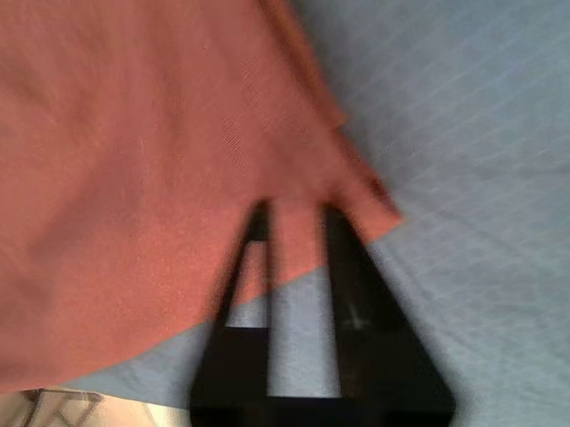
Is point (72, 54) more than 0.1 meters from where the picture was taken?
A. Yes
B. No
A. Yes
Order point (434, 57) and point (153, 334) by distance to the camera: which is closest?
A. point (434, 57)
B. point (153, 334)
A. point (434, 57)
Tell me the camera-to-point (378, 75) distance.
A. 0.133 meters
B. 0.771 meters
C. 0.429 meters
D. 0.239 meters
A. 0.133 meters
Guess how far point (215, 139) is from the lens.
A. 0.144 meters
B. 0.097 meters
A. 0.144 meters
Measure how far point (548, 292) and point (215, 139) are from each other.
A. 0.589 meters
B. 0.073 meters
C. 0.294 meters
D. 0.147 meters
D. 0.147 meters
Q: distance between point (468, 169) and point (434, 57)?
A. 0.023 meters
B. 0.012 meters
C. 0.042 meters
C. 0.042 meters
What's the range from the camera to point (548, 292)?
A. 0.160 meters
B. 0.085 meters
A. 0.160 meters
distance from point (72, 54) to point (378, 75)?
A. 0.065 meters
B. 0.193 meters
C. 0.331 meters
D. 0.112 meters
D. 0.112 meters
